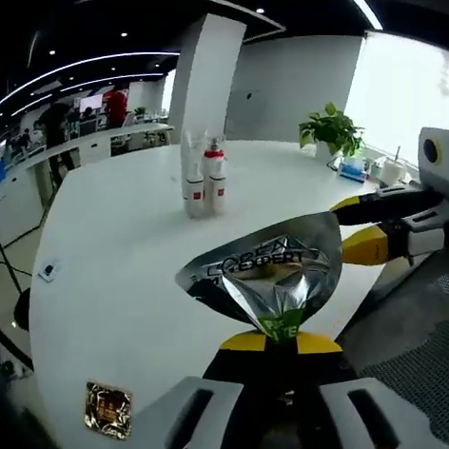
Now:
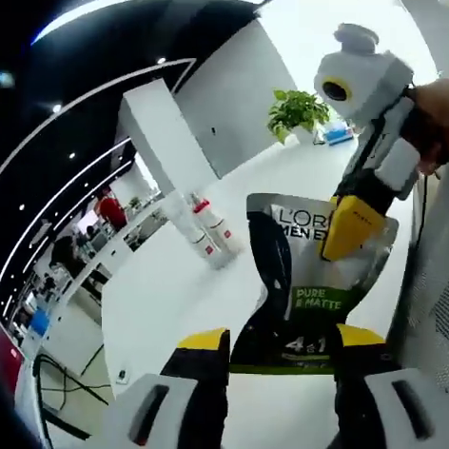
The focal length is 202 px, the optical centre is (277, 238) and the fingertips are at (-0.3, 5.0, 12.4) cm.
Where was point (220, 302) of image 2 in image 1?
[175, 251]
